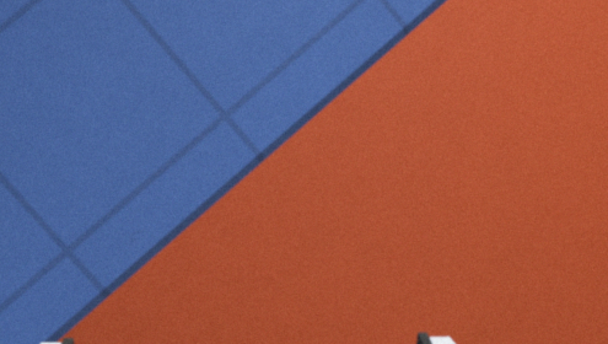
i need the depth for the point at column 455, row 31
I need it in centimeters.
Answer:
~90.1 cm
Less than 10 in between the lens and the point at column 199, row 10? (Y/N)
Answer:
Y
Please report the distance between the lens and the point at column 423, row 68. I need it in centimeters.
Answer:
~89.0 cm
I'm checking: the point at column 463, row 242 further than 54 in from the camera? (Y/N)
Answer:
N
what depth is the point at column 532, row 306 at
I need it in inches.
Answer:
~35.1 in
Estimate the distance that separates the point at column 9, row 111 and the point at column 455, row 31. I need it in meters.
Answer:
~0.800 m
